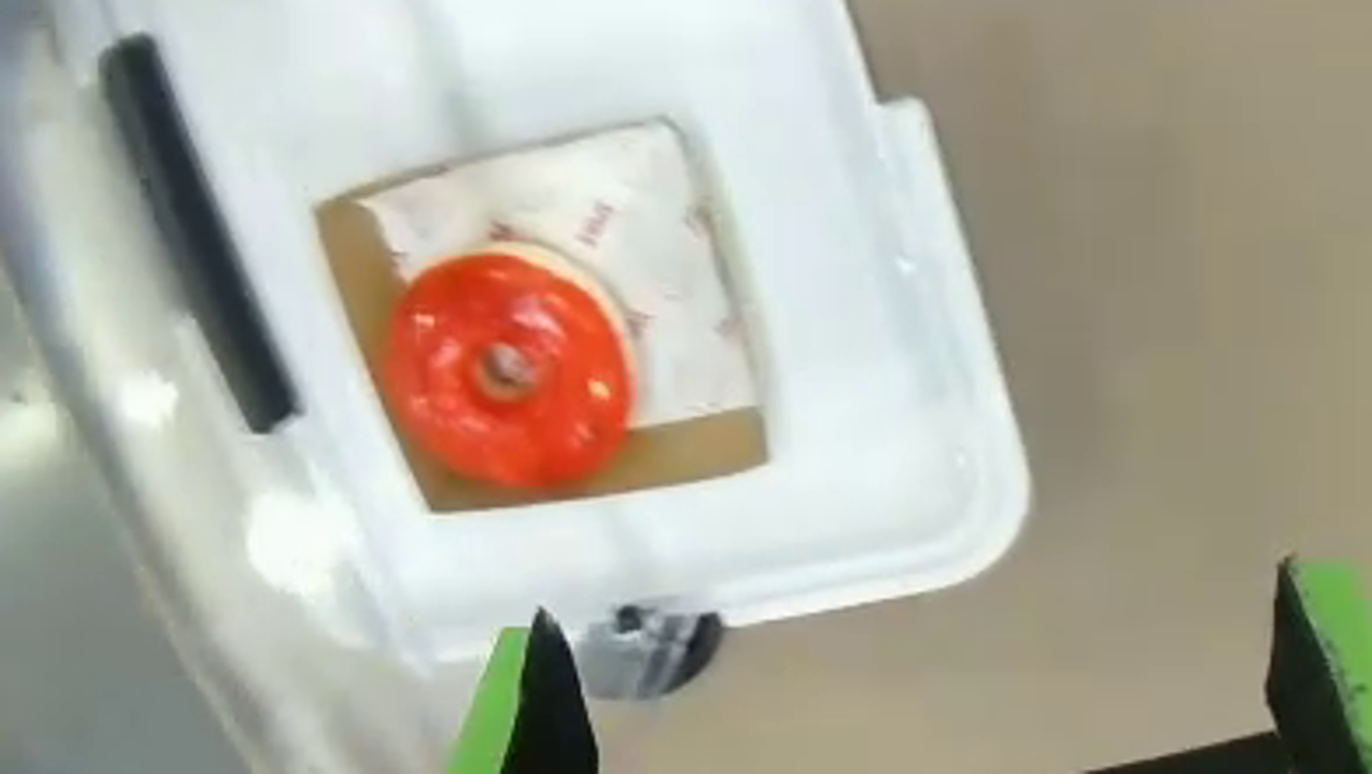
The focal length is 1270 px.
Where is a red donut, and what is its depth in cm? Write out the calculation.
Pixel: (505, 358)
Edge pixels: (391, 344), (632, 389)
Apparent size = √((632 − 391)² + (389 − 344)²) = 245 px
Actual size ≈ 8.6 cm
Distance = focal length × actual size ÷ apparent size = 1270 × 8.6 ÷ 245 = 44.6 cm
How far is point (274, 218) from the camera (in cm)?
42.8
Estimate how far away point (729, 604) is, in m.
0.466
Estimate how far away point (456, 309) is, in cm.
41.9
